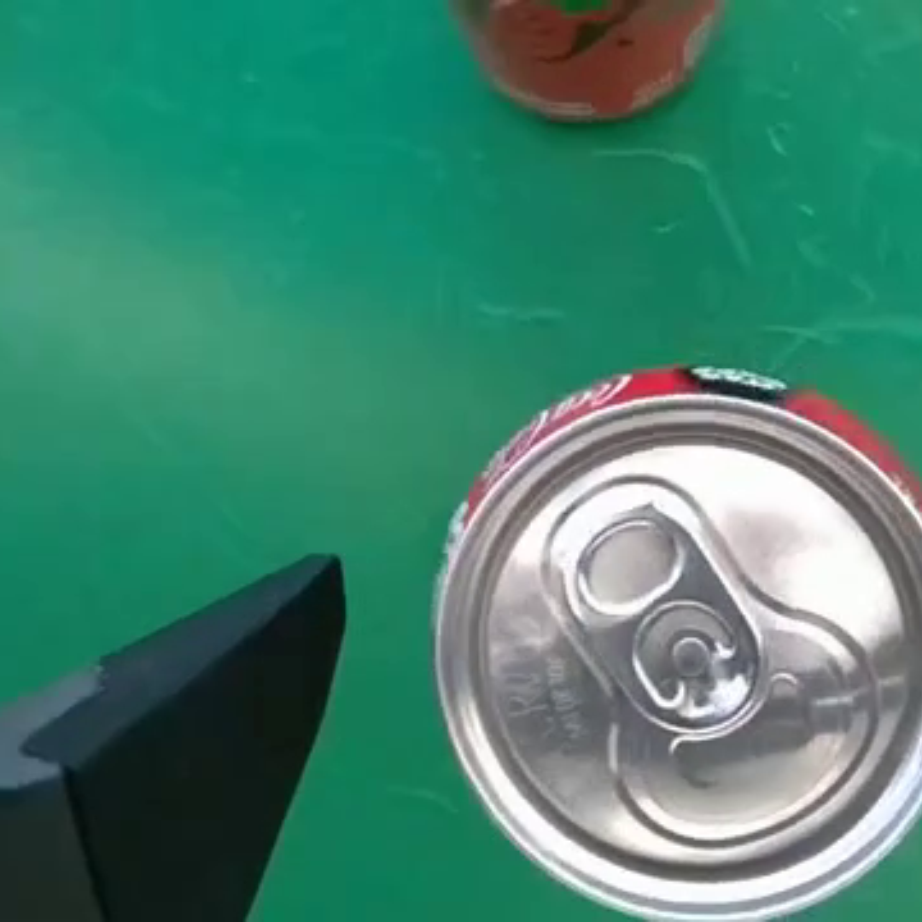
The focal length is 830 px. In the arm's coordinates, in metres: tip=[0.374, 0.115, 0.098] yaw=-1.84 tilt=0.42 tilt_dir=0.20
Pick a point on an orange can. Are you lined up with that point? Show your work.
Orange can: pixel (587, 60)
Spot straight below the gripper: (667, 602)
Error right in the image ≈ -0.024 m
Error up in the image ≈ 0.105 m
Image right, in the arm's axes = (cos(yaw), sin(yaw)) = (cos(-1.84), sin(-1.84)) = (-0.266, -0.964)
Image up, in the arm's axes = (-sin(yaw), cos(yaw)) = (0.964, -0.266)
Move = error right × image right + error up × image up = -0.024 × (-0.266, -0.964) + 0.105 × (0.964, -0.266) = (0.108, -0.005) m
New position = tip + move = (0.374, 0.115) + (0.108, -0.005) = (0.482, 0.110) m
Distance to move = √(0.108² + (-0.005)²) = 0.108 m
Lined up (within 0.02 m)? 0.108 ≥ 0.02, so no
